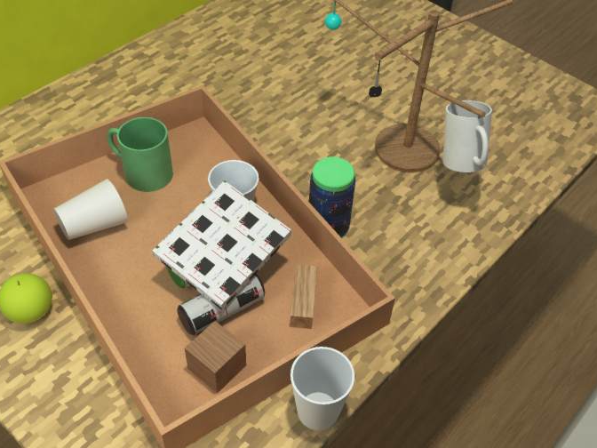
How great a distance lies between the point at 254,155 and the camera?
134.9 centimetres

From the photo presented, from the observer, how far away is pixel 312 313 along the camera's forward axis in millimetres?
1153

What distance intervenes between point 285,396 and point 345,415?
0.093 m

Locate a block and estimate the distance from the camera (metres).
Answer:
(303, 297), 1.172 metres

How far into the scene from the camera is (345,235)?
1306 millimetres

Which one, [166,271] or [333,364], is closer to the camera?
[333,364]

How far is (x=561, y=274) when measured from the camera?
219.0 centimetres

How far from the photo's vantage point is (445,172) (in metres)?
1.417

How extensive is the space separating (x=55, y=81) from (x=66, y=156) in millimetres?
271

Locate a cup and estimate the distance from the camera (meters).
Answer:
[91, 211], 1.230 meters

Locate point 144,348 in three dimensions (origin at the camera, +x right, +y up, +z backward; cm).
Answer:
(-23.8, -19.1, -114.3)

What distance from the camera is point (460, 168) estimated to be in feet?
4.121

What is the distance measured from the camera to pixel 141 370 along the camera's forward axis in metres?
1.118

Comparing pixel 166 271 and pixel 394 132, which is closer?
pixel 166 271

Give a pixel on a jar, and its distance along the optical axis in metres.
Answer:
(333, 192), 1.203 metres

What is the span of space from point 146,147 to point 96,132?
0.091 m

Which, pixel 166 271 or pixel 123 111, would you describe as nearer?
pixel 166 271

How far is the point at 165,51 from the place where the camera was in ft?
5.339

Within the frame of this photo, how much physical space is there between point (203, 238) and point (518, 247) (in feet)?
4.498

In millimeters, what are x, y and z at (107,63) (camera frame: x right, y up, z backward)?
(-410, 344, -1591)
